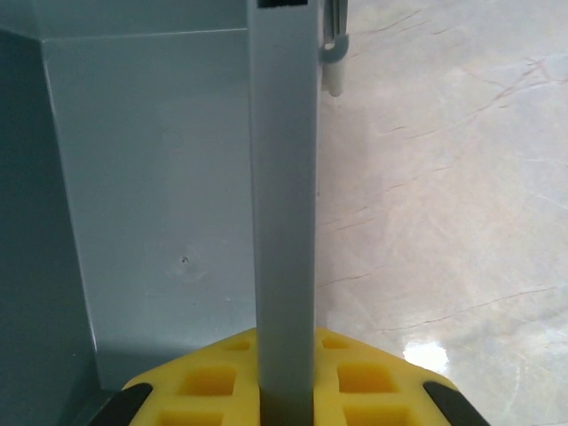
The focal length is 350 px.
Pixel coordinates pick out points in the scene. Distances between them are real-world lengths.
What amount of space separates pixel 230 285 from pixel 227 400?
12.6 cm

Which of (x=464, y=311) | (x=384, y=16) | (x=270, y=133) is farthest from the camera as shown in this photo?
(x=464, y=311)

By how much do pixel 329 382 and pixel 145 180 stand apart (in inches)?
5.67

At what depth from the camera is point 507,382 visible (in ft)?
0.595

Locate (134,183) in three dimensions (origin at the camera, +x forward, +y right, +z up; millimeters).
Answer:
(177, -74, 16)

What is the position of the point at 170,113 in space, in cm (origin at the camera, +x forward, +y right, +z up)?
(16.6, -5.2, 4.8)

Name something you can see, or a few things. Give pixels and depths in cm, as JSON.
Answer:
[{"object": "grey bin", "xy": [282, 160], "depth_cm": 5.1}]

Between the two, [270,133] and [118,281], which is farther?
[118,281]

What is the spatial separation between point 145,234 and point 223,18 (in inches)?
4.35

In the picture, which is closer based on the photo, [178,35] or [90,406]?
[178,35]

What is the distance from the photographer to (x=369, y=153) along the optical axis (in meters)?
0.166

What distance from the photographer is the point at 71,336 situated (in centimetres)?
18.3

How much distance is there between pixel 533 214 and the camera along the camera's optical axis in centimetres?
16.1

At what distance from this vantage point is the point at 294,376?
0.198 ft

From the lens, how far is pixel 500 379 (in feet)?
0.595

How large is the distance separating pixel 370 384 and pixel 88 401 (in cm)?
19.1

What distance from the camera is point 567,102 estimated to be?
14.9cm

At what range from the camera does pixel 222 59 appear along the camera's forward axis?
156 mm
